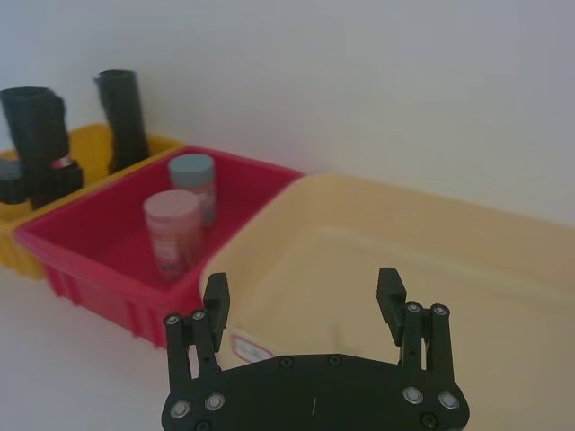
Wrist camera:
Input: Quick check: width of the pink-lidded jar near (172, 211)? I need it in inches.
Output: The pink-lidded jar near (172, 211) is roughly 1.8 inches across.
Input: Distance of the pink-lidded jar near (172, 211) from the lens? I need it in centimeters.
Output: Seen from the camera, the pink-lidded jar near (172, 211) lies at a depth of 31.2 centimeters.
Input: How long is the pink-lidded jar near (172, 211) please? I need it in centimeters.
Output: The longest measurement of the pink-lidded jar near (172, 211) is around 8.8 centimeters.
